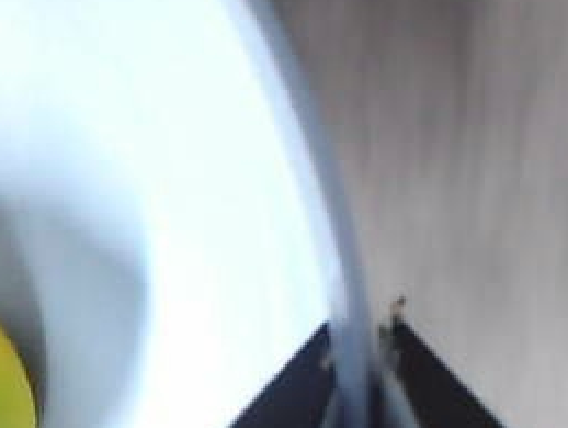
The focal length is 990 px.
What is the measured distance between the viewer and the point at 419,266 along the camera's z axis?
0.695ft

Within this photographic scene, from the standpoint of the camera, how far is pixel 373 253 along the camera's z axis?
0.218 m

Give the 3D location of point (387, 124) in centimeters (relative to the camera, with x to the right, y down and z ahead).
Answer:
(2.2, -1.9, 20.9)

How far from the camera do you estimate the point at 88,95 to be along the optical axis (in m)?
0.166

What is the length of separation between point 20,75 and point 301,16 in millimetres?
67

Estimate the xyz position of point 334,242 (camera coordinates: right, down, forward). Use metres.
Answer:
(0.006, 0.003, 0.115)

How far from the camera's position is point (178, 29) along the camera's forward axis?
0.489ft

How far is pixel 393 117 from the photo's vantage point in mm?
208

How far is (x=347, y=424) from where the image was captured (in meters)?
0.114

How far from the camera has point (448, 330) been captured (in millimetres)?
211

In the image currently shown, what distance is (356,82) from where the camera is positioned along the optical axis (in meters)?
0.211

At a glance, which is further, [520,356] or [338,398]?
[520,356]

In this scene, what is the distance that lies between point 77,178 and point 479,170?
0.262 feet

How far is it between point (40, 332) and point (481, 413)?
0.341 ft

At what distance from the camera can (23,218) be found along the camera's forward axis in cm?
18.1

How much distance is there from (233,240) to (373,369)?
0.144 feet

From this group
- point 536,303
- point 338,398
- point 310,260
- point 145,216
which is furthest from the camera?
point 536,303

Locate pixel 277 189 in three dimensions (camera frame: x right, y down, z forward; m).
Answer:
(-0.001, -0.004, 0.145)

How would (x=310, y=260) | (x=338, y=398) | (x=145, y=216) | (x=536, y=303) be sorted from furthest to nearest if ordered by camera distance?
1. (x=536, y=303)
2. (x=145, y=216)
3. (x=310, y=260)
4. (x=338, y=398)

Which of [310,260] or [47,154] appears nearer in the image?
[310,260]

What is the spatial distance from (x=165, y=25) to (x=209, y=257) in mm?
37

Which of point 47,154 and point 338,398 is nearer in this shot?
point 338,398
